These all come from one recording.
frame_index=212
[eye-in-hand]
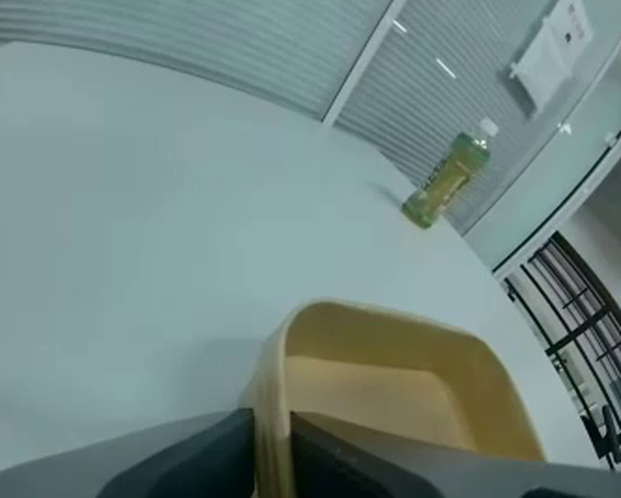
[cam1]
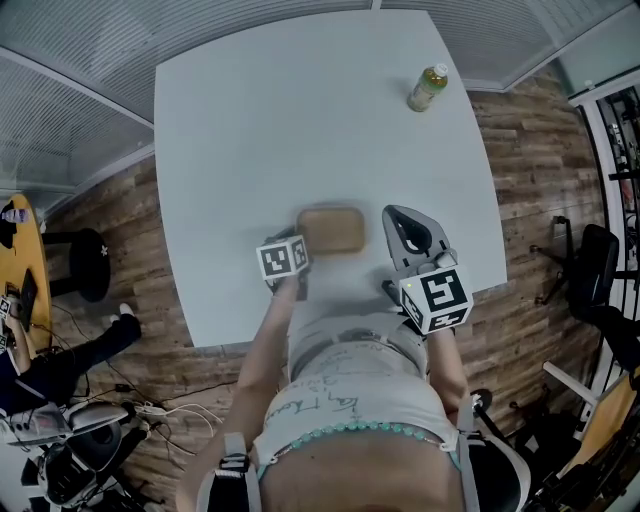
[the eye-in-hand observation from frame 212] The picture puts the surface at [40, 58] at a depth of 0.31 meters.
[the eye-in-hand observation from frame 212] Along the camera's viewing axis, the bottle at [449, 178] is 0.47 meters out.
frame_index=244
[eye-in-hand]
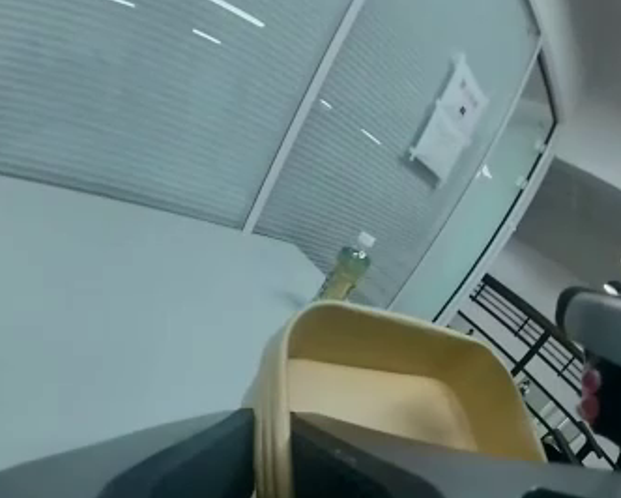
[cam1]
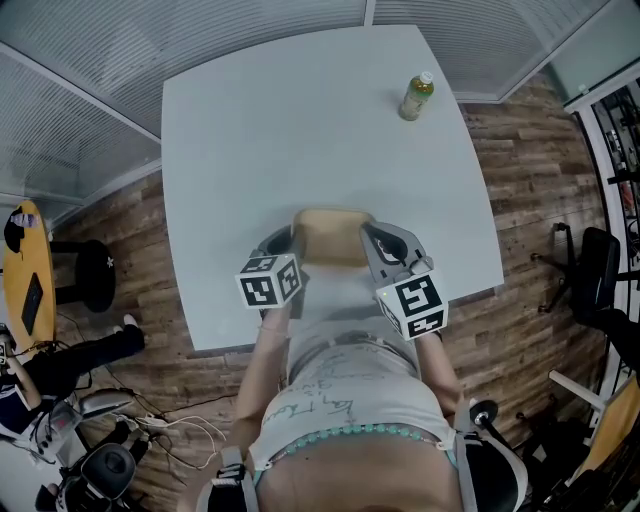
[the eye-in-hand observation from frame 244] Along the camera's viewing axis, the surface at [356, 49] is 0.80 meters out.
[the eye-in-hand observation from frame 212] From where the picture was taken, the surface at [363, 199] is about 0.47 meters away.
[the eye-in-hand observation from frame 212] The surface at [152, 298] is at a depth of 0.15 meters.
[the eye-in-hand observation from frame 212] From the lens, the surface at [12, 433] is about 0.06 meters away.
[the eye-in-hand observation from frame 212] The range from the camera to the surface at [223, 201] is 0.26 meters.
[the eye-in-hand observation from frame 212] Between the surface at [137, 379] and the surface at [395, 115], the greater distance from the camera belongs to the surface at [395, 115].
